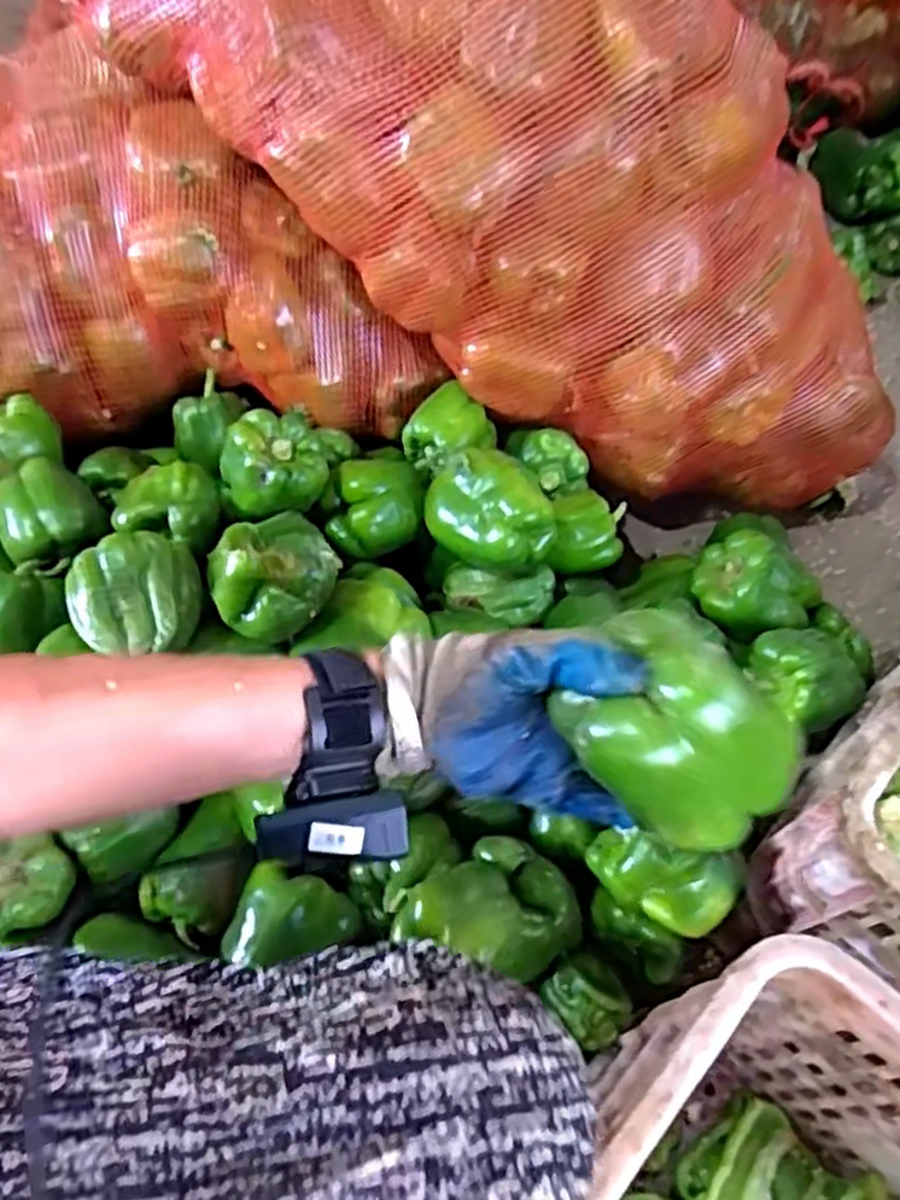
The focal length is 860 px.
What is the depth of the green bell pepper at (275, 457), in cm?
69.9
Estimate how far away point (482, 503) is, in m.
0.68
